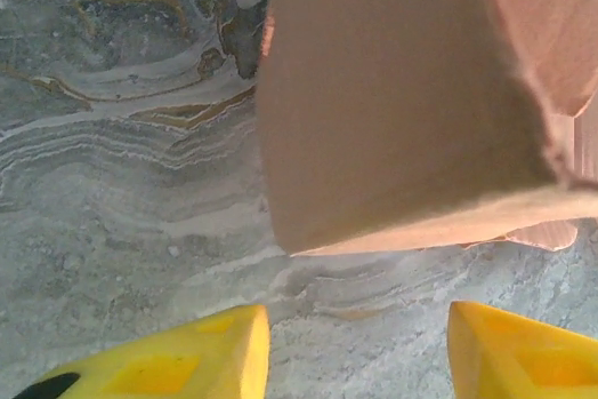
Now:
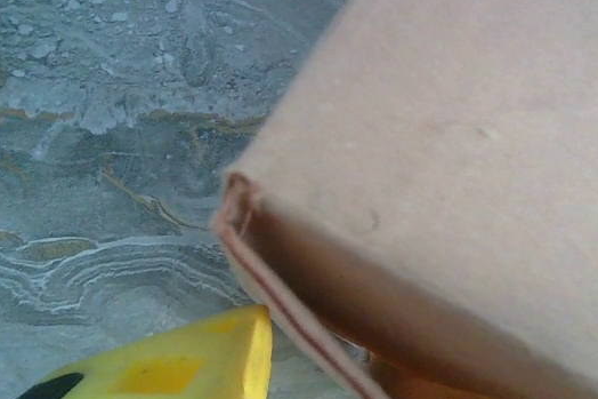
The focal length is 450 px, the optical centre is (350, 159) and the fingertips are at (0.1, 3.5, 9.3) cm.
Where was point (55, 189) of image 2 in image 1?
out of view
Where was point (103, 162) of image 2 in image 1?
out of view
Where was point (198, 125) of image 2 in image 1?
out of view
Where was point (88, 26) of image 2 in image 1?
out of view
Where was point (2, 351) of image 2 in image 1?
out of view
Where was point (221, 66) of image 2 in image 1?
out of view
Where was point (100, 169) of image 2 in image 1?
out of view
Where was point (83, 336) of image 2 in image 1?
[16, 221]
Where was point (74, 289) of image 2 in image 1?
out of view
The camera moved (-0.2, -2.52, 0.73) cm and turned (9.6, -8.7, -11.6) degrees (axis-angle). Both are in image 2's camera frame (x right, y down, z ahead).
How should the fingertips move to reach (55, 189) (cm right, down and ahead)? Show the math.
Same point in image 1: out of view, so can't triangulate
Estimated depth: about 11.7 cm
Right of the camera = (x - centre x) * depth / focal length = (55 - 350) * 11.7 / 450 = -7.7 cm
Down from the camera = (y - centre y) * depth / focal length = (189 - 159) * 11.7 / 450 = 0.8 cm
From the fingertips = (right, down, depth) - fingertips = (-7.7, 0.8, 11.7) - (0.1, 3.5, 9.3) = (-7.8, -2.7, 2.4) cm
If I closed now, would that point be between the fingertips? no
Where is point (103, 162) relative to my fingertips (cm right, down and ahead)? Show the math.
Same point in image 1: out of view, so can't triangulate
Estimated depth: about 12.2 cm
Right of the camera = (x - centre x) * depth / focal length = (103 - 350) * 12.2 / 450 = -6.7 cm
Down from the camera = (y - centre y) * depth / focal length = (162 - 159) * 12.2 / 450 = 0.1 cm
From the fingertips = (right, down, depth) - fingertips = (-6.7, 0.1, 12.2) - (0.1, 3.5, 9.3) = (-6.8, -3.4, 2.9) cm
If I closed now, would that point be between the fingertips? no
